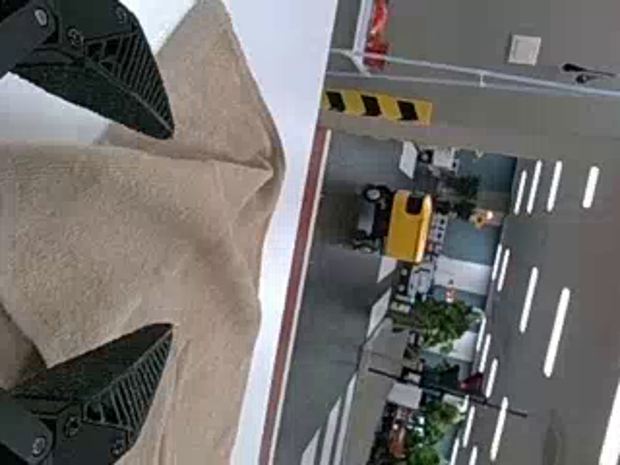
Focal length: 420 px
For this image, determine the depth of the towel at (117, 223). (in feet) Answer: 0.9
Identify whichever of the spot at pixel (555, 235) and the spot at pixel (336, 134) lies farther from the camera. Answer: spot at pixel (555, 235)
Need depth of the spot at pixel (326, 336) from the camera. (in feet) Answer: 14.5
